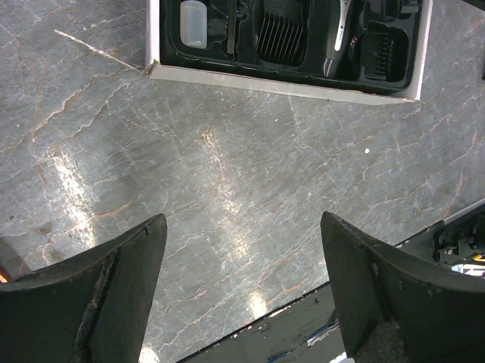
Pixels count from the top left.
Are the gripper fingertips closer than 0.07 meters to the white box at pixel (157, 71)? Reply YES or NO.
NO.
